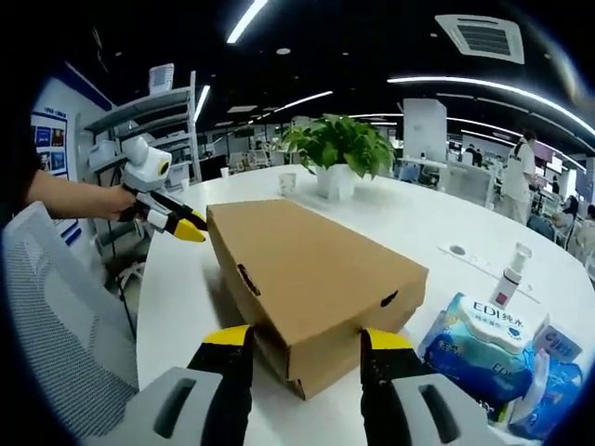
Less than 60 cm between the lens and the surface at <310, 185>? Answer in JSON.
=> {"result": false}
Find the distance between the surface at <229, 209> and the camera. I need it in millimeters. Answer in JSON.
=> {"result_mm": 262}
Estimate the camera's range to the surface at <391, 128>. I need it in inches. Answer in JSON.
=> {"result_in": 193.5}
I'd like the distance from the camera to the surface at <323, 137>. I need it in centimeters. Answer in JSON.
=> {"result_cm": 55.2}
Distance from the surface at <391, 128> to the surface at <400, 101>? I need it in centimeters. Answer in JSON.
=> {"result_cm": 95.2}
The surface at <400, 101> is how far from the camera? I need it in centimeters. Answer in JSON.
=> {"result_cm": 416.4}
